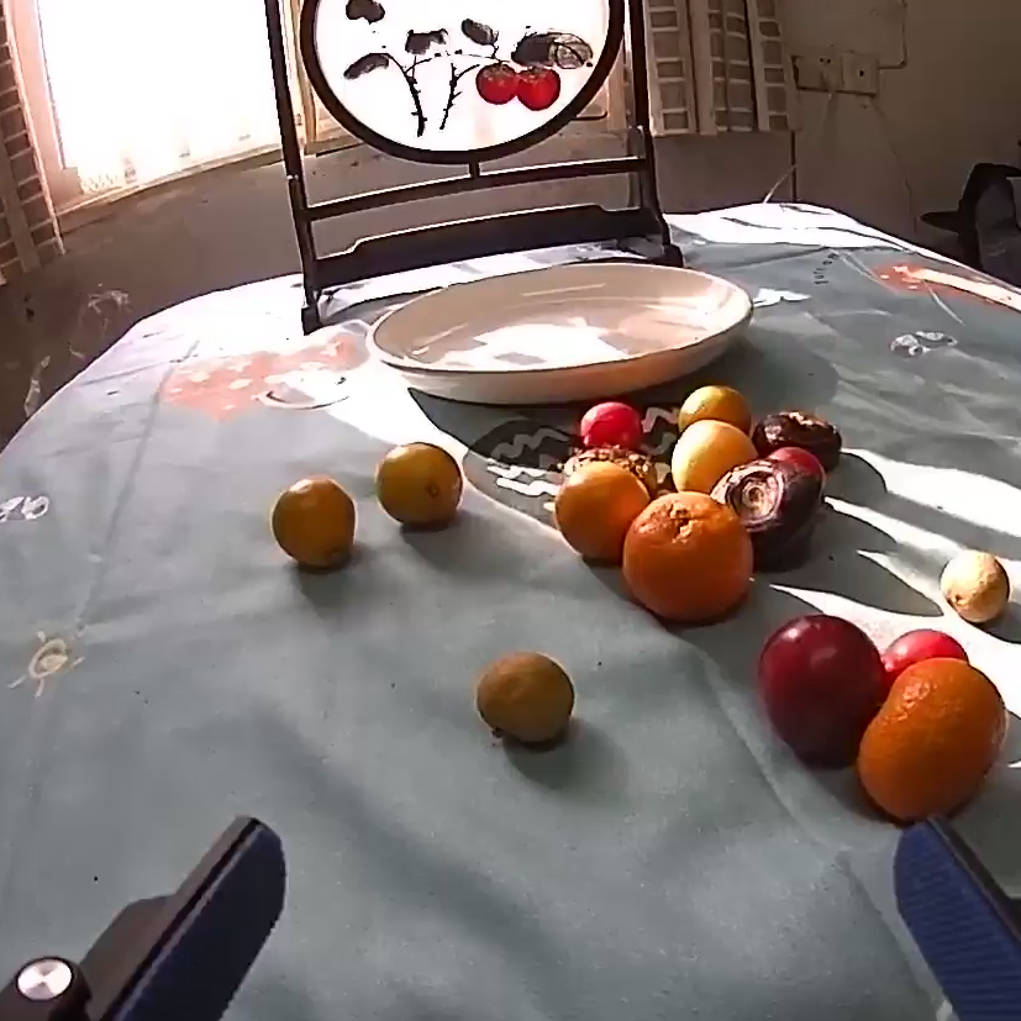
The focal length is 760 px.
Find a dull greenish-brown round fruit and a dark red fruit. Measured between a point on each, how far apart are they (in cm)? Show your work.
Dull greenish-brown round fruit: pixel (521, 694), depth ≈ 22.3 cm
Dark red fruit: pixel (822, 683), depth ≈ 20.2 cm
Gap across the image ≈ 8.4 cm
Depth gap = 22.3 − 20.2 = 2.1 cm
Distance = √(gap across the image² + depth gap²) = √(8.4² + 2.1²) = 8.7 cm
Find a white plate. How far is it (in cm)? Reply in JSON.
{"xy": [575, 332], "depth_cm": 52.4}
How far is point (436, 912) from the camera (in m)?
0.18
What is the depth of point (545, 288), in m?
0.58
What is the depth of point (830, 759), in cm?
21.2
